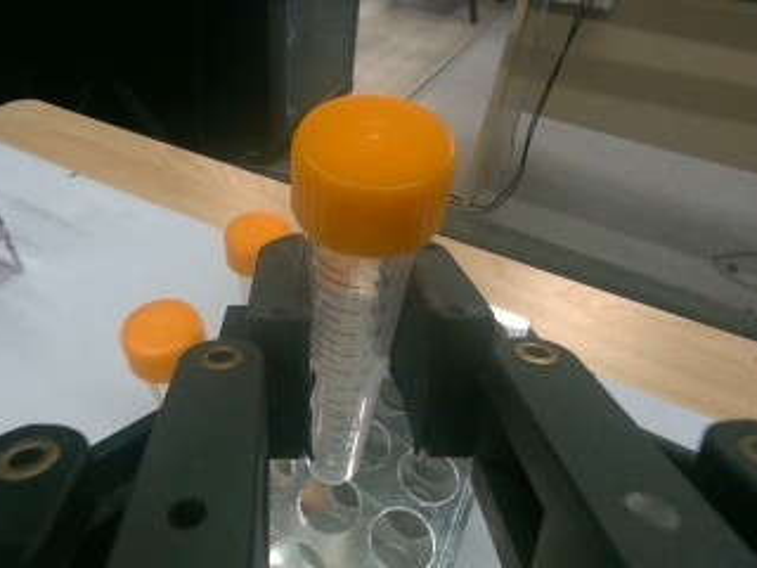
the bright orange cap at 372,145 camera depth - 6 centimeters.
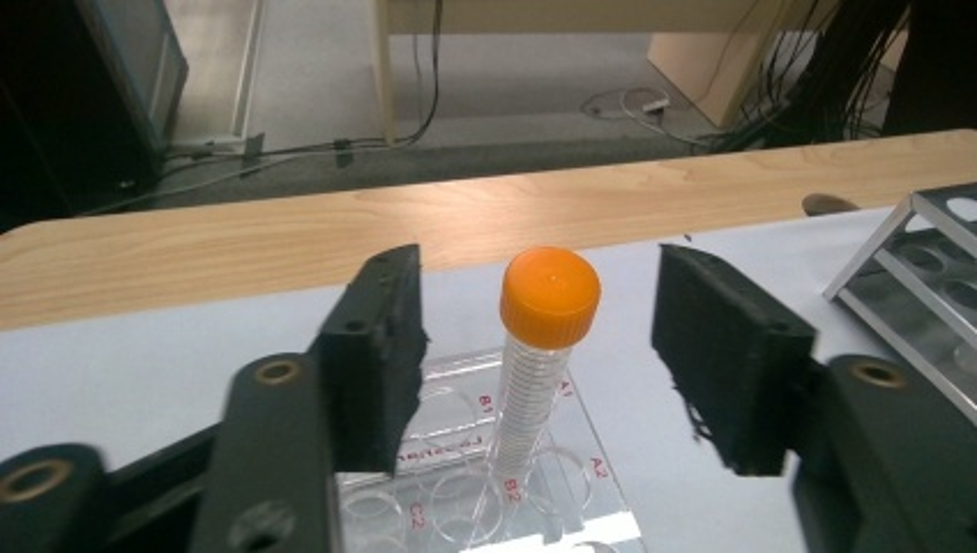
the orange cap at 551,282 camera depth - 10 centimeters.
